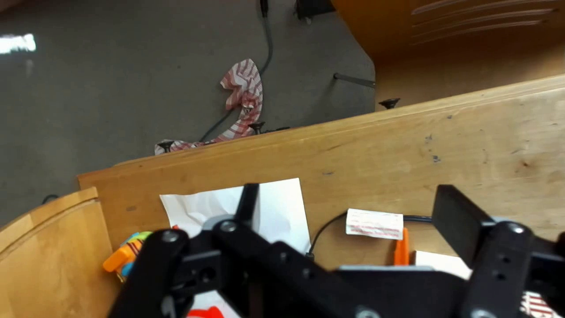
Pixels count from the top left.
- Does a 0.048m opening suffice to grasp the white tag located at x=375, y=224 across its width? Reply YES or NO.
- YES
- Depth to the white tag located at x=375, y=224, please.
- Maybe 38.5cm.
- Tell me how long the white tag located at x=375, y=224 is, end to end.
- 6.5cm, roughly.
